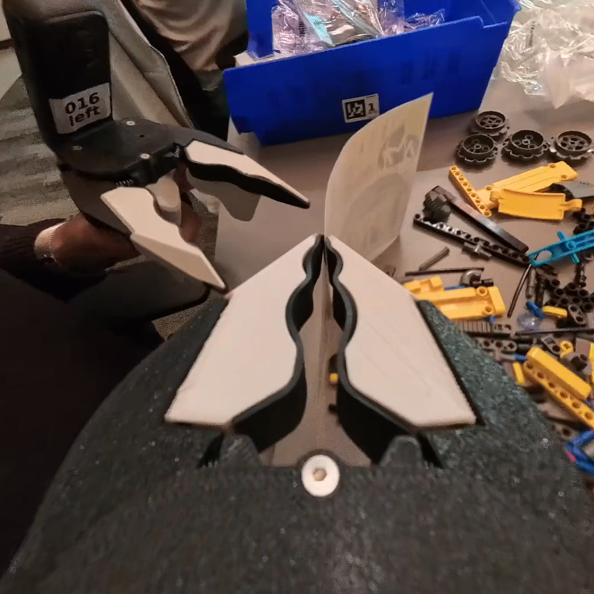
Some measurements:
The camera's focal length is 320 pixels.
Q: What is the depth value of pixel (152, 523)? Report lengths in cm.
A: It's roughly 5.2 cm from the lens.
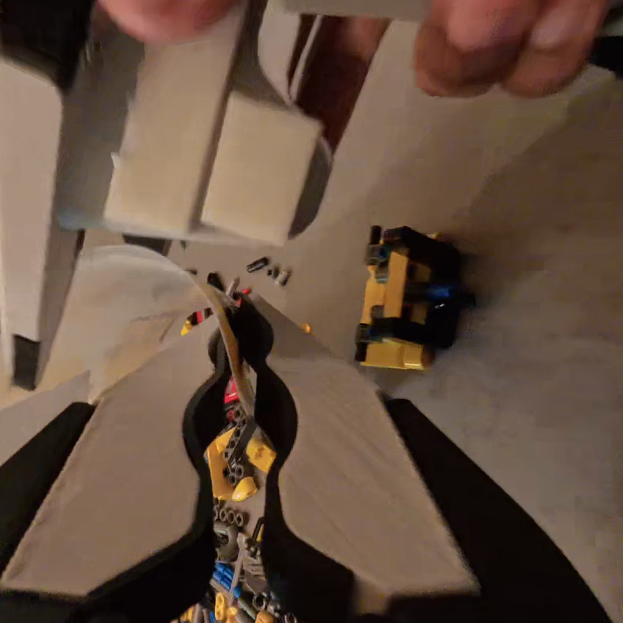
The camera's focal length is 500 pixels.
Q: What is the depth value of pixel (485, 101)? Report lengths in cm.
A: It's roughly 21.8 cm from the lens.
